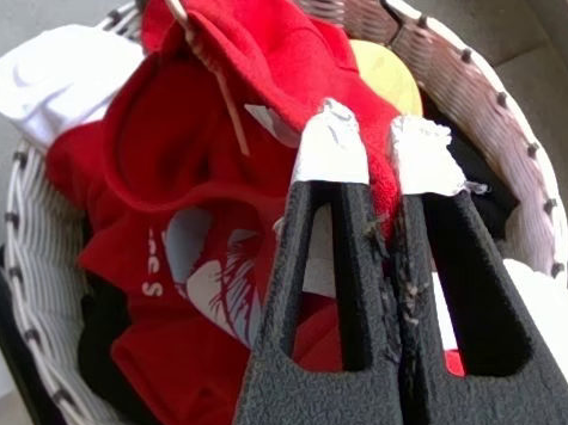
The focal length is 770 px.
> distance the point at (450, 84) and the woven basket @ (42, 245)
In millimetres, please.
307 millimetres
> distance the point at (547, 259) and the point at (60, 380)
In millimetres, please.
315 millimetres
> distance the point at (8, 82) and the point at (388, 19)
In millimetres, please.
264 millimetres
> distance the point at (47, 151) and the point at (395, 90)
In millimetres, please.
232 millimetres
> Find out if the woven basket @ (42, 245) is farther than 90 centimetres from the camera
No
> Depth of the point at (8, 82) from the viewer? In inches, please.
20.6 inches
